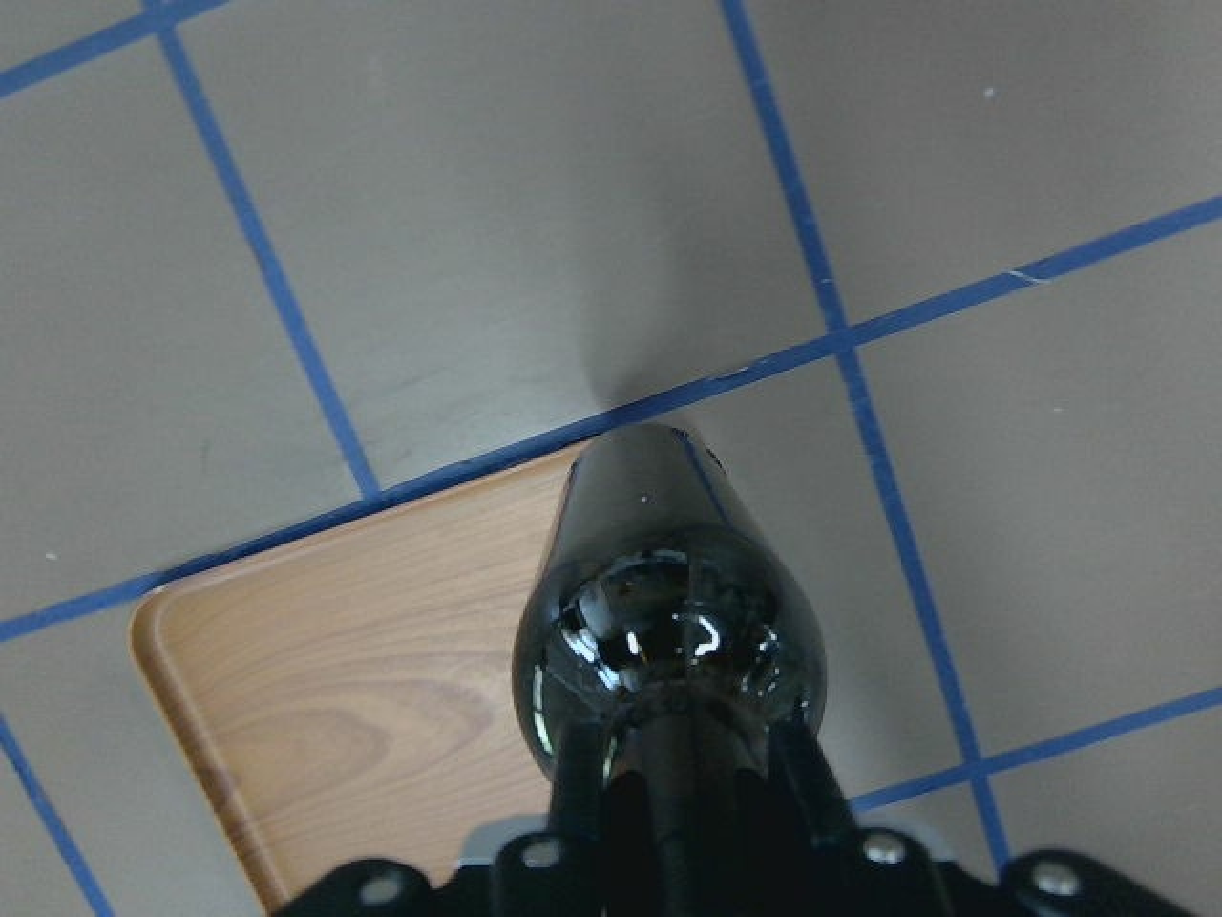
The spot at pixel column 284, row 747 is 0.0 centimetres above the table.
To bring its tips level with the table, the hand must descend 28.0 centimetres.
